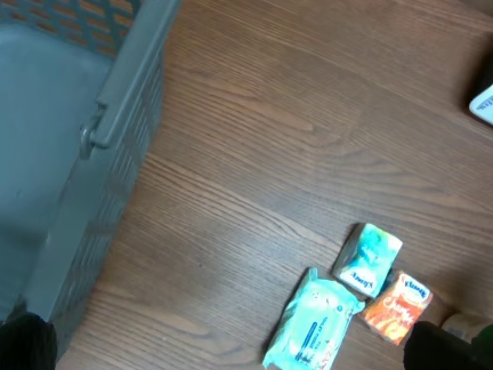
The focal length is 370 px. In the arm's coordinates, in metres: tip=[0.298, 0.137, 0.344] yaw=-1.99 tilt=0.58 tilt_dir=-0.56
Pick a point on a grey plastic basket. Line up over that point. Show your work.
Grey plastic basket: at (11, 90)
Where the gripper would land: (200, 269)
Gap right in the image ≈ -0.220 m
Gap up in the image ≈ 0.203 m
Image right, in the arm's axes = (cos(yaw), sin(yaw)) = (cos(-1.99), sin(-1.99)) = (-0.407, -0.913)
Image up, in the arm's axes = (-sin(yaw), cos(yaw)) = (0.913, -0.407)
Move = gap right · image right + gap up · image up = -0.220 · (-0.407, -0.913) + 0.203 · (0.913, -0.407) = (0.275, 0.118) m
Goal = tip + move = (0.298, 0.137) + (0.275, 0.118) = (0.573, 0.255) m
Distance to move = √(0.275² + 0.118²) = 0.299 m
Lined up before the move (within 0.02 m)? 0.299 ≥ 0.02, so no
